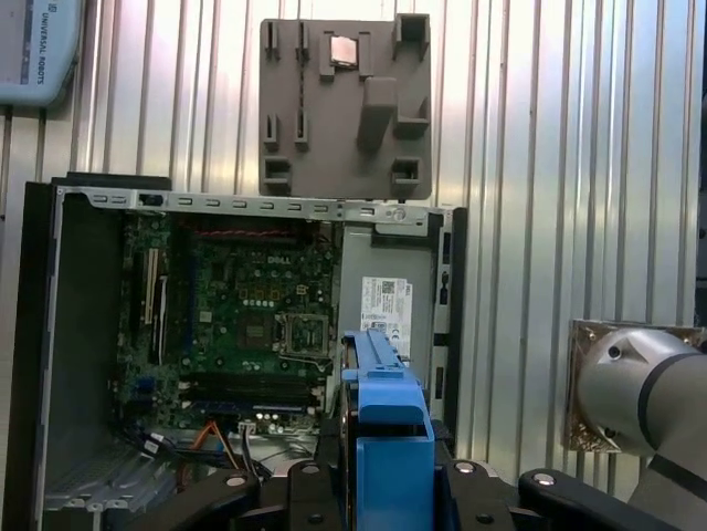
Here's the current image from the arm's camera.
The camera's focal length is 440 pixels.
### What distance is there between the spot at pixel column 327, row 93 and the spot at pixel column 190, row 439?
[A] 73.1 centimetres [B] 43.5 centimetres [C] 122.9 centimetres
B

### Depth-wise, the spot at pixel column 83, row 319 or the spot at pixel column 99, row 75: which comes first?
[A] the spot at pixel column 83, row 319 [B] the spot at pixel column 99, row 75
A

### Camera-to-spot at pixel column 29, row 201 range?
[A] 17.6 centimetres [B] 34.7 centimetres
B

